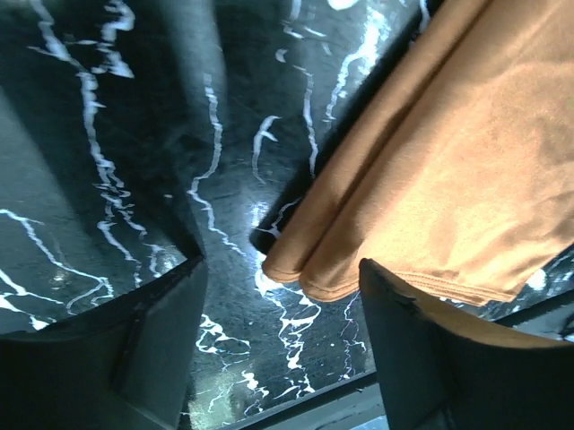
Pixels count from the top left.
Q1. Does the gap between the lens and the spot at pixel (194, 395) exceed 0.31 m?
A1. no

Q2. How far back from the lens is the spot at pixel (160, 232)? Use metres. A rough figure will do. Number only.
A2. 0.13

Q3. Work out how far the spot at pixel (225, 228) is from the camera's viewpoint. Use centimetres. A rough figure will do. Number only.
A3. 14

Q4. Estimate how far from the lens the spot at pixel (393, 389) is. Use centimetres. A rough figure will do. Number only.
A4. 10

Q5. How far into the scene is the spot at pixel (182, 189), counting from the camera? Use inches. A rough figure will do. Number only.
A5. 5

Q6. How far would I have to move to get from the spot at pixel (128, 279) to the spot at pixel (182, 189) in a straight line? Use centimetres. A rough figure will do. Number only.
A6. 5

